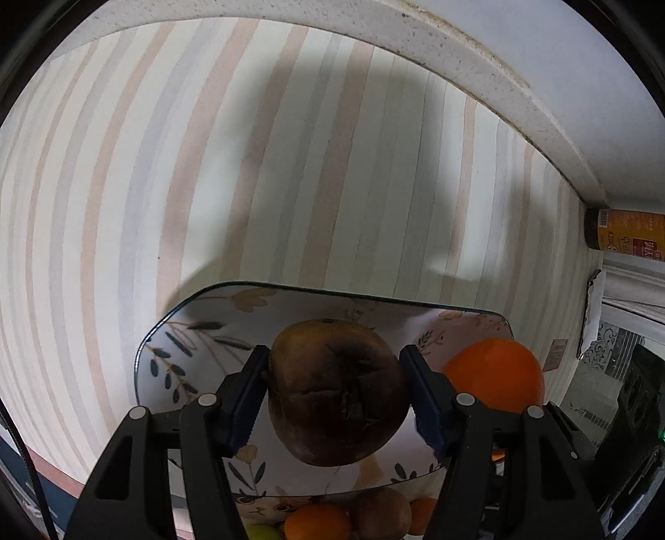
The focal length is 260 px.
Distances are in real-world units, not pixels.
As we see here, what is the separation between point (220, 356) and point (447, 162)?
0.192 meters

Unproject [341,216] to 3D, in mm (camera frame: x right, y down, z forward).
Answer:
(4, -38, 144)

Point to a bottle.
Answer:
[624,234]

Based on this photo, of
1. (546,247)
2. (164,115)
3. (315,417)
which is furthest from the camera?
(546,247)

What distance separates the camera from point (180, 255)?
0.123 m

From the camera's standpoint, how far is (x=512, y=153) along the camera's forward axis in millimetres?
172

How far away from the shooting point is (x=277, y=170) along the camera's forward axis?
12.9cm

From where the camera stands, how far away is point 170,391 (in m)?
0.111

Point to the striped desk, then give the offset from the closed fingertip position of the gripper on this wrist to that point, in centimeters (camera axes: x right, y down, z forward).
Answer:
[208,166], offset (-6.9, -9.9, -1.2)

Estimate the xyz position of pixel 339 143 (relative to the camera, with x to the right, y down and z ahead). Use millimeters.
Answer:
(3, -82, 135)

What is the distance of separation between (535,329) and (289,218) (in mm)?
288

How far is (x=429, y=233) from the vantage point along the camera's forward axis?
16.1 centimetres

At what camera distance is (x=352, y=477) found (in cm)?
15.3

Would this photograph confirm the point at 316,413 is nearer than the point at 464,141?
Yes

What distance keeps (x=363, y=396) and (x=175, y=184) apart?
5.55 inches

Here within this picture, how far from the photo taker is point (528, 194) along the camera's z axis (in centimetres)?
18.6

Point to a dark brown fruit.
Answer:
(337, 393)

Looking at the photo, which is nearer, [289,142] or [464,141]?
[289,142]

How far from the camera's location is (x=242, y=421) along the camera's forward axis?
73mm

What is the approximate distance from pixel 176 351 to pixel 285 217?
93 mm
